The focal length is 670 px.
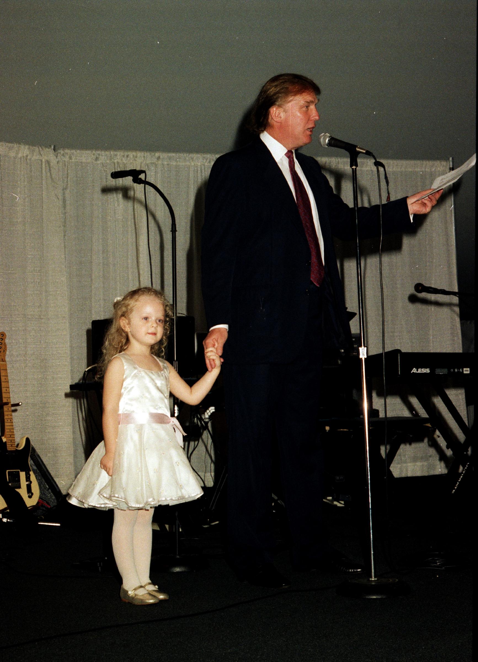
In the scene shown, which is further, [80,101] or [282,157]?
[80,101]

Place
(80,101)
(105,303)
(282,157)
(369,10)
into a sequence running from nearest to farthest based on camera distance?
(282,157) < (369,10) < (80,101) < (105,303)

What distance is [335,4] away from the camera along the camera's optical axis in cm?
323

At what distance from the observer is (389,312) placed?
5375 millimetres

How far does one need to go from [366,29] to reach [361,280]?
79.7 inches

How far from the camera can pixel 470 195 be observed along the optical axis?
5.81 m

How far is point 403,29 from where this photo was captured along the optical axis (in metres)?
3.46

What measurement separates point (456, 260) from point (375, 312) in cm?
88

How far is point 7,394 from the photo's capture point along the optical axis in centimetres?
398

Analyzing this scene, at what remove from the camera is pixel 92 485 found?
2078 millimetres

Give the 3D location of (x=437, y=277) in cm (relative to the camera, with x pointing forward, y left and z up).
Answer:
(546, -162, 44)

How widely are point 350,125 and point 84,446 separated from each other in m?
2.98

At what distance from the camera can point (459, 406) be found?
5395 millimetres

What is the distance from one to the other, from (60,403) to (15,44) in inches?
95.0

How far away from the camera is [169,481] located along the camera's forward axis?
2.04 metres

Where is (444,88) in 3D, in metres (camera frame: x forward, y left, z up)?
(4.14, -1.27, 1.50)

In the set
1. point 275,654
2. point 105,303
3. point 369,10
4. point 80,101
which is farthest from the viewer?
point 105,303

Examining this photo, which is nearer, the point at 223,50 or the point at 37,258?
the point at 223,50

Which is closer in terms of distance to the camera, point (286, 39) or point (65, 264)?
point (286, 39)

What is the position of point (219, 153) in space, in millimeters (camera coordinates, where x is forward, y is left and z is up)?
(5199, 148, 1384)

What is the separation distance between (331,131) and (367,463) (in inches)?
132

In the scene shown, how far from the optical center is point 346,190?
538 centimetres

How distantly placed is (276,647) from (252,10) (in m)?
2.93
